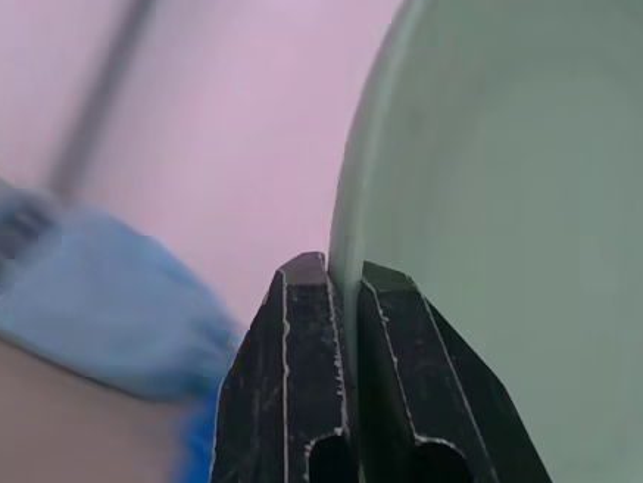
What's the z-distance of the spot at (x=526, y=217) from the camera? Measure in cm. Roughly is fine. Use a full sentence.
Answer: From the lens, the spot at (x=526, y=217) is about 13 cm away.
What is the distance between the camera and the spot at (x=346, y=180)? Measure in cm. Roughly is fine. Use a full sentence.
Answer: From the viewpoint of this photo, the spot at (x=346, y=180) is 9 cm away.
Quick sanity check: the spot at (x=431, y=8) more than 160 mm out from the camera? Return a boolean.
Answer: False
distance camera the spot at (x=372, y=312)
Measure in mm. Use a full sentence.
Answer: Looking through the camera, the spot at (x=372, y=312) is about 77 mm away.
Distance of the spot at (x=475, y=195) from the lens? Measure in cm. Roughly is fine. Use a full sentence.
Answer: Looking through the camera, the spot at (x=475, y=195) is about 13 cm away.
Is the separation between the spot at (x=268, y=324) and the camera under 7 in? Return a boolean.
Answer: True
